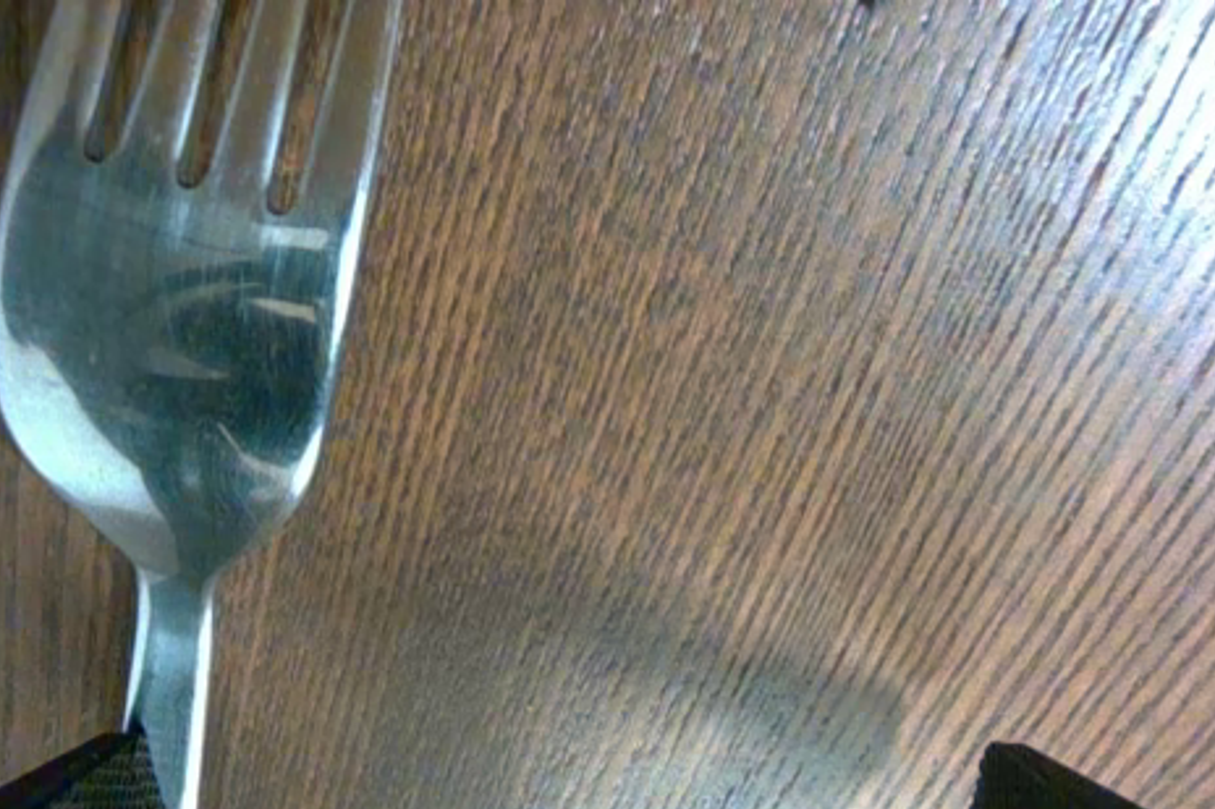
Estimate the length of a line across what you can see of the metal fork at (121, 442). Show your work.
Physical span ≈ 2.9 cm
Opposite edges: (6, 421), (308, 476)
Apparent span = sqrt((308 - 6)^2 + (476 - 421)^2) = 307 px
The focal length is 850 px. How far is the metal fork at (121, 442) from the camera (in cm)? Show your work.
Depth = focal length * physical span / apparent span = 850 * 2.9 / 307 = 8.0 cm
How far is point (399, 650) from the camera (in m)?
0.098
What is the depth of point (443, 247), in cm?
7.9
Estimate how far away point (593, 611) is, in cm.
9.6
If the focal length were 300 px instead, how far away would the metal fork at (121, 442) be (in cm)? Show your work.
Depth = focal length * physical span / apparent span = 300 * 2.9 / 307 = 2.8 cm
